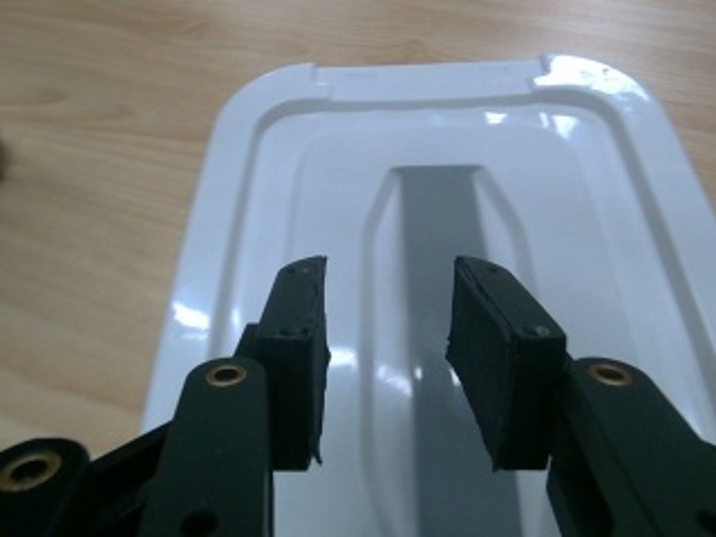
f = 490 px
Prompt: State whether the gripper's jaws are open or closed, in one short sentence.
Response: The gripper's jaws are open, with a gap between them.

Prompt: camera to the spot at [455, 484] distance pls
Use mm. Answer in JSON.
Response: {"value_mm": 124}

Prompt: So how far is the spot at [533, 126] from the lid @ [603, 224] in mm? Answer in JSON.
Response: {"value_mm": 48}

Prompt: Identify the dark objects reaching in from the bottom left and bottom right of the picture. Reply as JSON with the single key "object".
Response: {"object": "gripper fingers"}

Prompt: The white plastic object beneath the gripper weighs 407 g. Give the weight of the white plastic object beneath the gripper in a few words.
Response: 407 g

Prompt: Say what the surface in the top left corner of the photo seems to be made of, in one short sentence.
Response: It seems to be made of light brown wood or a wood-look laminate.

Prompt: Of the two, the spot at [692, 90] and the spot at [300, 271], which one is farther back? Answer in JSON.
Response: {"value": "spot at [692, 90]"}

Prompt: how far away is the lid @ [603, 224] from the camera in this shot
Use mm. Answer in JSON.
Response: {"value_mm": 163}

